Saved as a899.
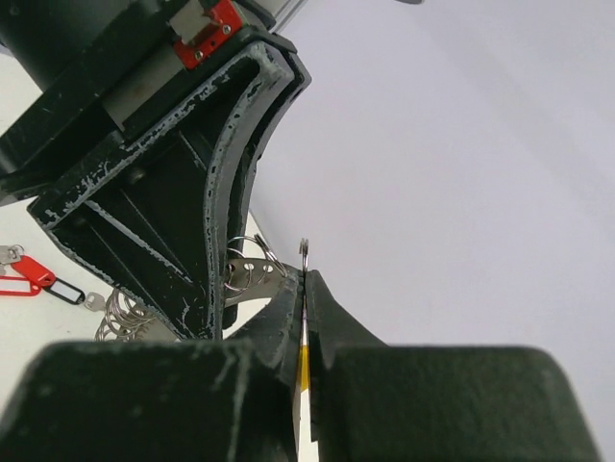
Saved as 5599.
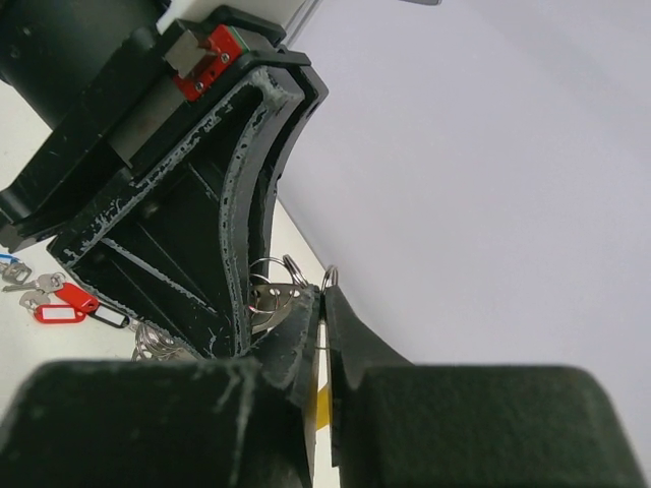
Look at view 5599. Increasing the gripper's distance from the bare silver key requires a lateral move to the right.
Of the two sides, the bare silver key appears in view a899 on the left.
